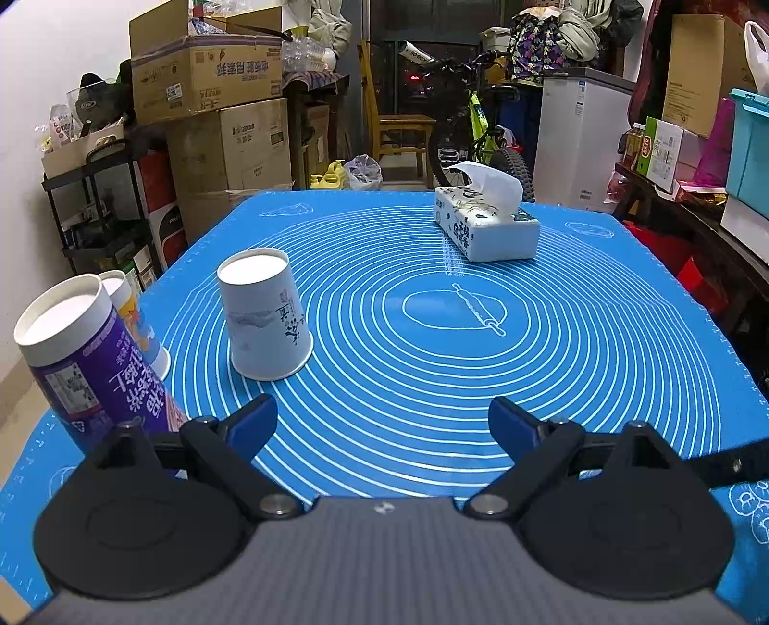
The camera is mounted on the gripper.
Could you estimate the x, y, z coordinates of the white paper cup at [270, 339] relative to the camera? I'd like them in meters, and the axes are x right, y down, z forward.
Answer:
(-0.078, 0.018, 0.235)
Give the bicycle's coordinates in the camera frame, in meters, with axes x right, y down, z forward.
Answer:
(0.320, -0.909, 1.452)
